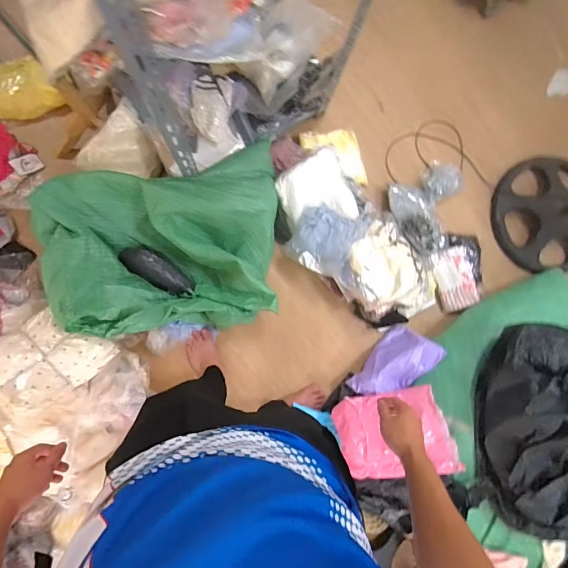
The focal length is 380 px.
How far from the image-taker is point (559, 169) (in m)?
1.417

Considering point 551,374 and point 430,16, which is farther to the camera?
point 430,16

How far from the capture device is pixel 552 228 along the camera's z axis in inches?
56.81

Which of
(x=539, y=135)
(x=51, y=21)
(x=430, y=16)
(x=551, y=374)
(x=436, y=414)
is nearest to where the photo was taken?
(x=51, y=21)

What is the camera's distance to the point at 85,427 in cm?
118.2

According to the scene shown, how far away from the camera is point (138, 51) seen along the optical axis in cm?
58.7

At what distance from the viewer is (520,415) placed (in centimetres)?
106.4

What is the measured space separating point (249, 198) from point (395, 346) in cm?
71.7

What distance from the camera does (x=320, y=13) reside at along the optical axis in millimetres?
1148

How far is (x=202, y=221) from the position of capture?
3.774 ft

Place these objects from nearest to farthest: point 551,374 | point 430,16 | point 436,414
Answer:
point 551,374 → point 436,414 → point 430,16

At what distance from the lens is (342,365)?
141.3 cm

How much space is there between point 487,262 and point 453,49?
831 mm

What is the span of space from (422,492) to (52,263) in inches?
42.24

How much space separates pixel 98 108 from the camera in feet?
4.238

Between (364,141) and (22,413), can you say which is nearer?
(22,413)

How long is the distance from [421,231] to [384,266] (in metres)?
0.165

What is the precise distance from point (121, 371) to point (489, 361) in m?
1.172

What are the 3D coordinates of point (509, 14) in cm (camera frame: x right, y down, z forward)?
(86.3, -103.2, 145.4)

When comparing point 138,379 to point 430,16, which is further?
point 430,16

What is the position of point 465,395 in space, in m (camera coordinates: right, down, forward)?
(0.575, 0.355, 1.206)

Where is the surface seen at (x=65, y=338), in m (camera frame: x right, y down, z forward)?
(-0.668, 0.168, 1.162)

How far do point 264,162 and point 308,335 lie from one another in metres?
0.631
